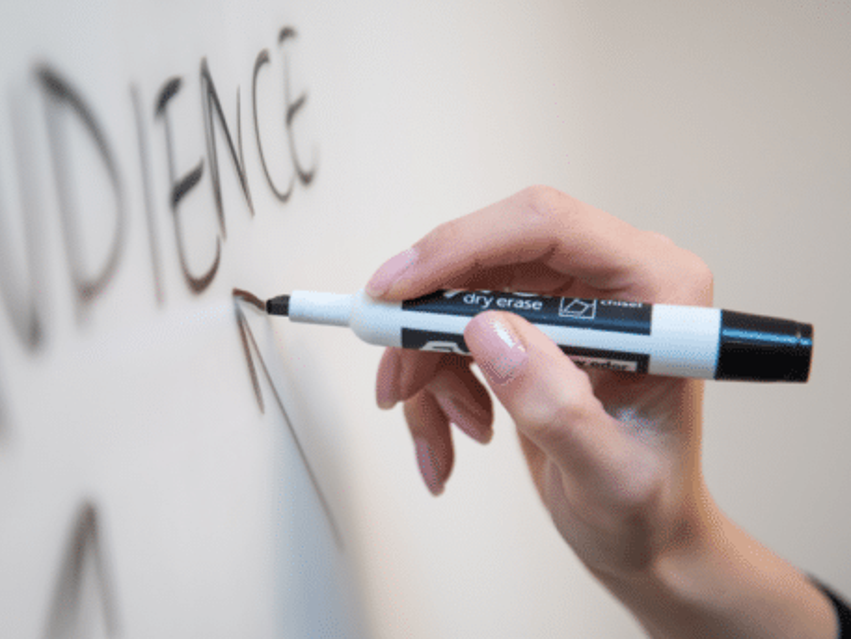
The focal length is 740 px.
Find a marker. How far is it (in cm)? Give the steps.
Pixel: (580, 330)
Edge pixels: (267, 304), (810, 353)
Apparent span = sqrt((810 - 267)^2 + (353 - 304)^2) = 545 px
Real span ≈ 9.9 cm
Depth = focal length * real span / apparent span = 740 * 9.9 / 545 = 13.4 cm
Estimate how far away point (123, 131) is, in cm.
11.6
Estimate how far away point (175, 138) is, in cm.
12.7
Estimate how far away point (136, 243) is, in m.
0.12
